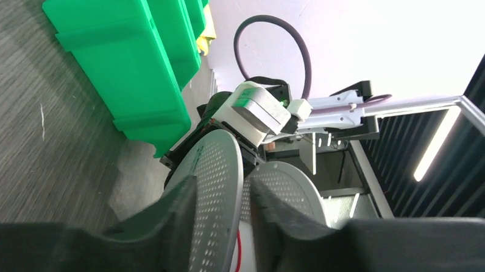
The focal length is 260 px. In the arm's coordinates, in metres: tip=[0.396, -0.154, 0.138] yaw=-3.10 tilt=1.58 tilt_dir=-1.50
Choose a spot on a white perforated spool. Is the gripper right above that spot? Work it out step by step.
White perforated spool: pixel (220, 174)
Going straight down, the gripper lands at: (39, 203)
Error right in the picture ~ 0.011 m
Error up in the picture ~ 0.011 m
Picture right, in the arm's axes = (cos(yaw), sin(yaw)) = (cos(-3.10), sin(-3.10)) = (-0.999, -0.042)
Picture up, in the arm's axes = (-sin(yaw), cos(yaw)) = (0.042, -0.999)
Move = error right * picture right + error up * picture up = 0.011 * (-0.999, -0.042) + 0.011 * (0.042, -0.999) = (-0.011, -0.011) m
Goal = tip + move = (0.396, -0.154) + (-0.011, -0.011) = (0.385, -0.165) m
Length of the move = sqrt((-0.011)**2 + (-0.011)**2) = 0.016 m
Lined up (within 0.02 m)? 0.016 < 0.02, so yes
